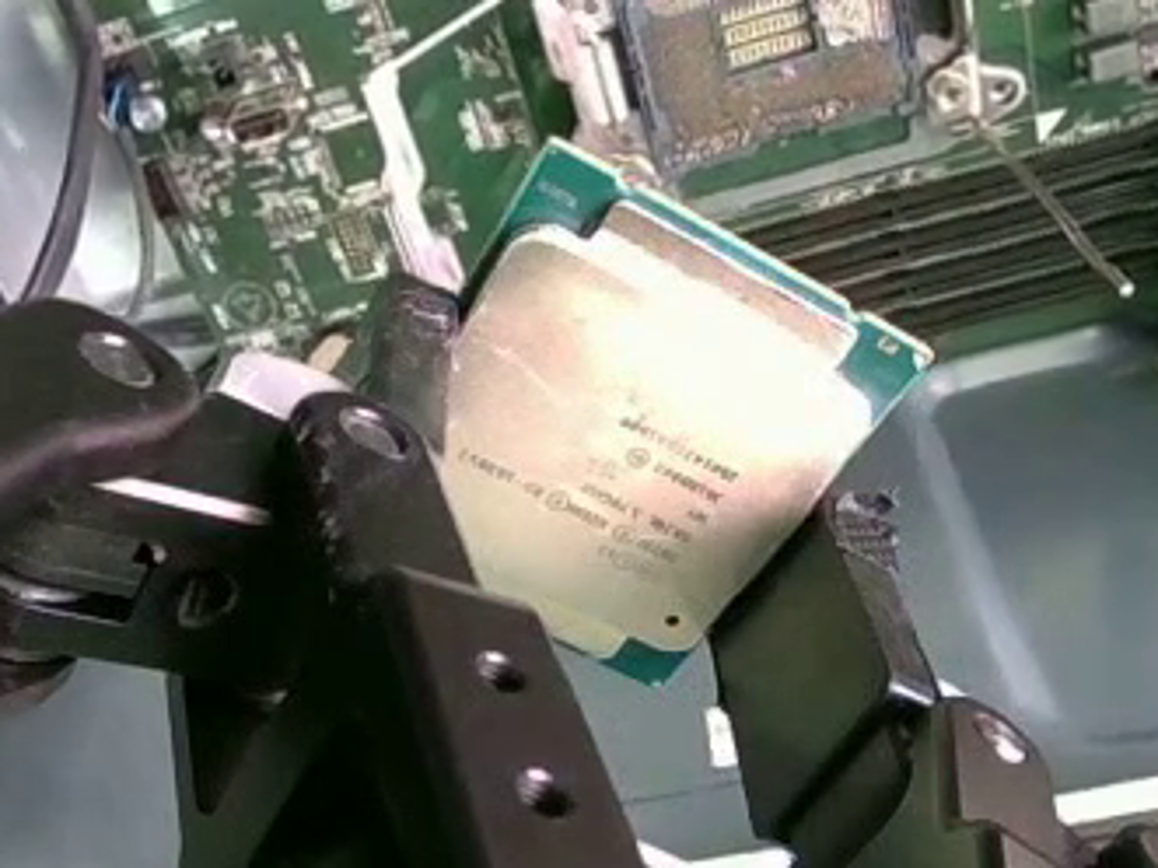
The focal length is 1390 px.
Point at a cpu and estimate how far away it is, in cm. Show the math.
Position in the image: (697, 383)
Edge pixels: (461, 329), (800, 525)
Apparent size = sqrt((800 - 461)^2 + (525 - 329)^2) = 392 px
Physical size ≈ 4.2 cm
Depth = focal length * physical size / apparent size = 1390 * 4.2 / 392 = 14.9 cm
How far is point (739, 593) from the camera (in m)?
0.157
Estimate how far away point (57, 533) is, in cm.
10.2
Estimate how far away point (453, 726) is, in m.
0.081
